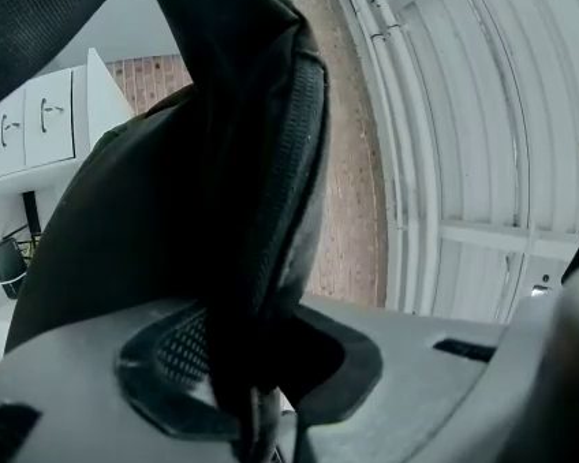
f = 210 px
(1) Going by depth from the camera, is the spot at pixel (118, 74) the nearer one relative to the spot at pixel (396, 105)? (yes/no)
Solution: Yes.
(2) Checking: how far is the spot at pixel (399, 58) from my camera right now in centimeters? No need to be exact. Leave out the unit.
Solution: 116
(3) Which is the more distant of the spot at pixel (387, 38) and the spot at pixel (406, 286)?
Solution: spot at pixel (406, 286)
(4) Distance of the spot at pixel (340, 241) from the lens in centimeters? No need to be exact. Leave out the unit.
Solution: 164
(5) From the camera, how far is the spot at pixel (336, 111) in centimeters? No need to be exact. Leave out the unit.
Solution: 141
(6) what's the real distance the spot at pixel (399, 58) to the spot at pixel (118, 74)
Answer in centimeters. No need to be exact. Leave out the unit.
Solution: 193
